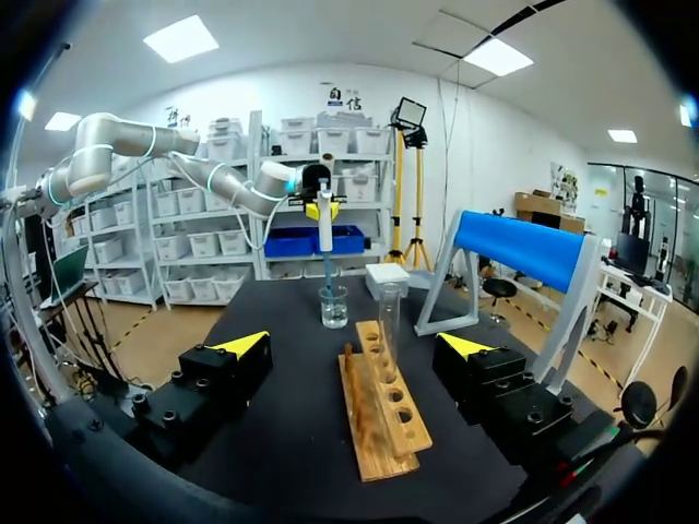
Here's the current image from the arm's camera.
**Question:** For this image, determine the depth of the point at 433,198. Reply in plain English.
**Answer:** I'd estimate 2.50 m.

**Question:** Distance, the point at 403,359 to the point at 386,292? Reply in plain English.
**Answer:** Estimated: 0.24 m.

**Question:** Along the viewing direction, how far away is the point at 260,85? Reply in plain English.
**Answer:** 1.88 m.

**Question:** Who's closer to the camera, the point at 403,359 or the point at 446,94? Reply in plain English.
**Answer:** The point at 403,359, I think.

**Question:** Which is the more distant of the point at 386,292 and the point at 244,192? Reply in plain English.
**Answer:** The point at 244,192, it's more distant.

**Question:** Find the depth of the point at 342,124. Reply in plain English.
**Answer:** Estimated at 2.16 m.

